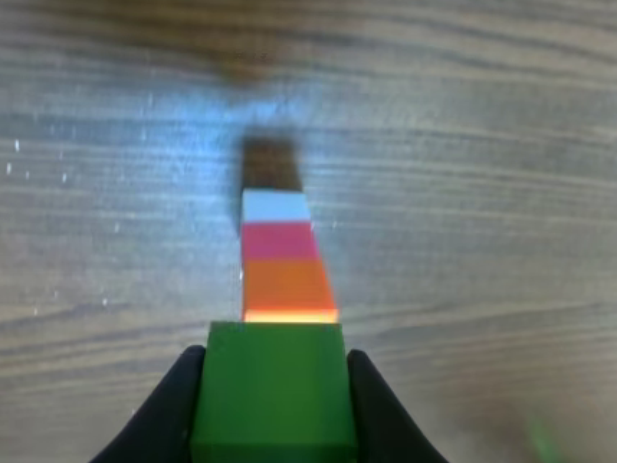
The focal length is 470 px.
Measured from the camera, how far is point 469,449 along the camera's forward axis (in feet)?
1.06

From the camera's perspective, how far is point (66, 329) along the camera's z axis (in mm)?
218

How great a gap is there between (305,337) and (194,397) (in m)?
0.02

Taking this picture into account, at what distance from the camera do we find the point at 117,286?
209mm

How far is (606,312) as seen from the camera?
10.51 inches

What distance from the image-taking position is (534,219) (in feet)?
0.73

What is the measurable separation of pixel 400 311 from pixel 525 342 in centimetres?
8.1

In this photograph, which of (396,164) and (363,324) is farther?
(363,324)

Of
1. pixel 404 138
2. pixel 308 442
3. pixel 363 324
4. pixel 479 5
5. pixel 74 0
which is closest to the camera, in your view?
pixel 308 442

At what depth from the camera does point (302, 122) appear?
0.18 m

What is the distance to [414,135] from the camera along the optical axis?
191 millimetres

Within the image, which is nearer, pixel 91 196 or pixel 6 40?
pixel 6 40

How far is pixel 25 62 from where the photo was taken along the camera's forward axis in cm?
15.2

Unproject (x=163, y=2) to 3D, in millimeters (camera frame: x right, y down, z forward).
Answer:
(-48, -75, 150)

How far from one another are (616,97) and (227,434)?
0.659ft

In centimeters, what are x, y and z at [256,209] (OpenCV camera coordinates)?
(-2.0, -0.9, 17.9)

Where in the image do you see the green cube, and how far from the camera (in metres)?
(273, 383), 0.084 metres

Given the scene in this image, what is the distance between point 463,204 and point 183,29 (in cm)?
13.7
